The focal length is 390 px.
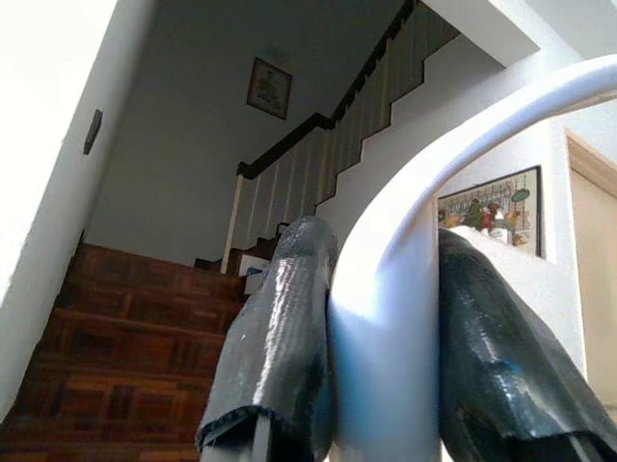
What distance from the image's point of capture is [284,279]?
0.065 meters

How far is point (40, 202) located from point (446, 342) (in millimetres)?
693

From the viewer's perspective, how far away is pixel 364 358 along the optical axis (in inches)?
2.46

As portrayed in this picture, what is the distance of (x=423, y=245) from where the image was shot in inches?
2.60

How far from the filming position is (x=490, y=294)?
0.200 feet

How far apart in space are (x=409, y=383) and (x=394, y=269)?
1.9cm

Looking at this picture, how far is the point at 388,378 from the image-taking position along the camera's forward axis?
0.063 m

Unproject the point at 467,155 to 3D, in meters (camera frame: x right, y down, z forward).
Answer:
(0.025, -0.011, 0.061)

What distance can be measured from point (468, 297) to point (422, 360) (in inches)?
0.50

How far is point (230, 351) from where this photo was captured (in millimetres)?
56

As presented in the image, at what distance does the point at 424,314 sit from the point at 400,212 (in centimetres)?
1.7

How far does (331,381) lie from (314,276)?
17mm

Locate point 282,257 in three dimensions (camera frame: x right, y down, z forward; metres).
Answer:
(-0.004, 0.006, 0.070)

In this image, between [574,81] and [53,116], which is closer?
[574,81]

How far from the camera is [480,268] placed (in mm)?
67

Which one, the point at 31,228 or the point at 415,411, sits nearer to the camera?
the point at 415,411

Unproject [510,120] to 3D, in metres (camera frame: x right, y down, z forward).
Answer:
(0.032, -0.016, 0.061)

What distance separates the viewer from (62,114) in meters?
0.639

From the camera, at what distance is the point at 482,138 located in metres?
0.060

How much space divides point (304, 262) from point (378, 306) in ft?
0.048
